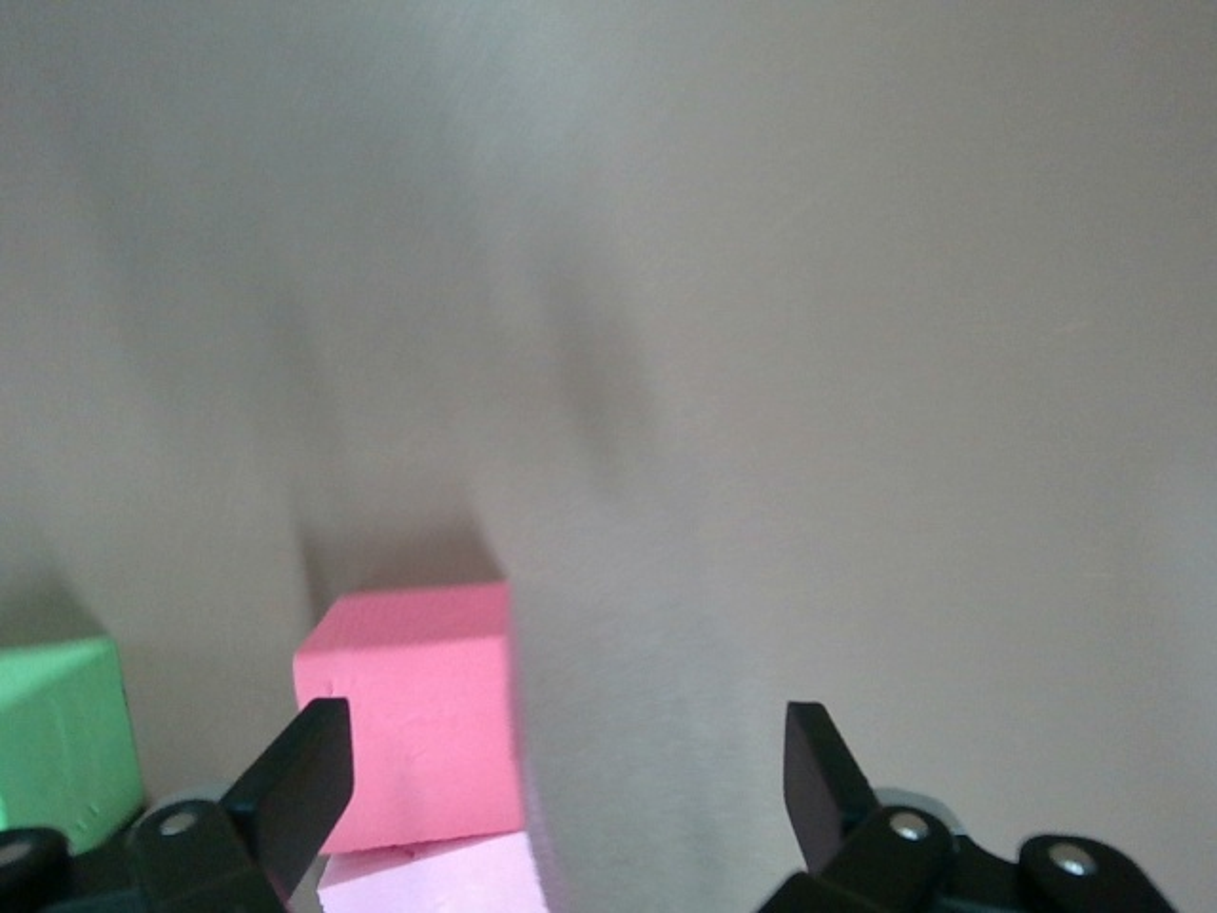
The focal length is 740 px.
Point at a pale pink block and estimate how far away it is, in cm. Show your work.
Location: (470, 875)
Endpoints: (326, 872), (537, 872)
Size in the image = 537 - 326 = 211 px
Actual size ≈ 5.6 cm
Depth = focal length · actual size / size in the image = 740 · 5.6 / 211 = 19.6 cm
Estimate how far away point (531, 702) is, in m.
0.27
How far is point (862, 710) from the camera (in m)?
0.29
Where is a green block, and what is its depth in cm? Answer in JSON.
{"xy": [69, 769], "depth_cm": 22.4}
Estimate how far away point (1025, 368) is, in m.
0.28
